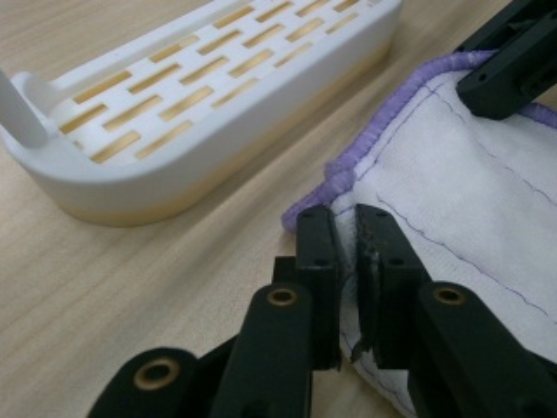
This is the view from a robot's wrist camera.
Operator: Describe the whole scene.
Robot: Black gripper fingers in the foreground pinch the corner of a white cloth with purple edging, while another black gripper holds the cloth at the upper right. A white slotted plastic holder with a pale yellowish base sits to the left. Everything is on a light wood-grain surface.
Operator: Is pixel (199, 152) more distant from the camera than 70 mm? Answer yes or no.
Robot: Yes.
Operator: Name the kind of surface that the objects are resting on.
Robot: A light wood-grain tabletop
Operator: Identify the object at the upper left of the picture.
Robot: It is a white plastic rack or tray with rows of slots in its top and a pale yellowish base.
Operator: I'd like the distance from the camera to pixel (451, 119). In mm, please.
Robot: 121
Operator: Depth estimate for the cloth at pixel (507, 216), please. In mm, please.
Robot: 100
